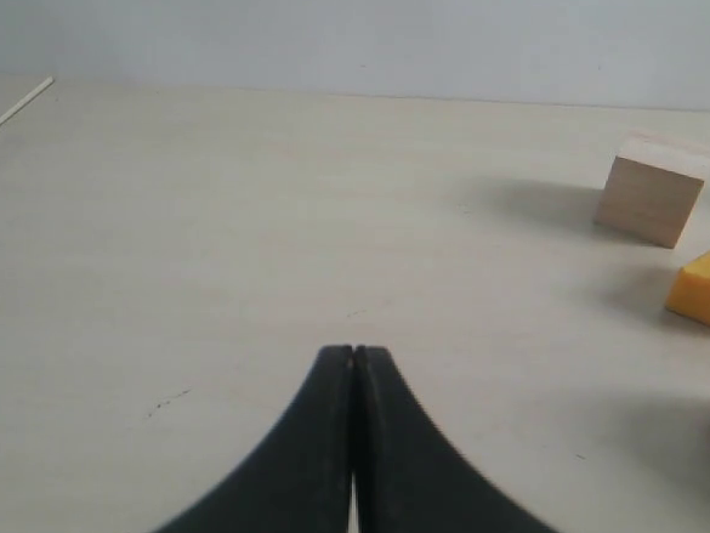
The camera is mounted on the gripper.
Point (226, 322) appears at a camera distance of 375mm.
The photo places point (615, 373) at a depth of 352mm.
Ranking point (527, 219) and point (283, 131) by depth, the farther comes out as point (283, 131).
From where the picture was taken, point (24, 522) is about 274mm away.
